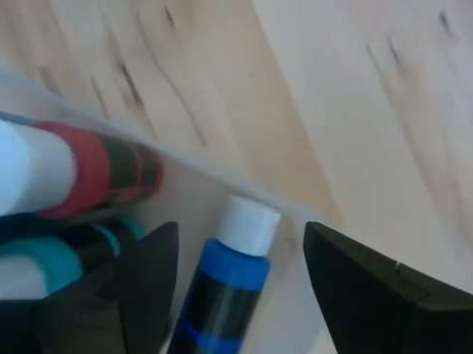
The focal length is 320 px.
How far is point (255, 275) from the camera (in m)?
0.145
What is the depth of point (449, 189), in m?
0.159
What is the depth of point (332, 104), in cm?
16.8
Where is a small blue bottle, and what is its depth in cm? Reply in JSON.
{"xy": [234, 265], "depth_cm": 14.4}
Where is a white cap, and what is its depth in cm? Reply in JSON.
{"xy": [9, 168], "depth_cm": 8.5}
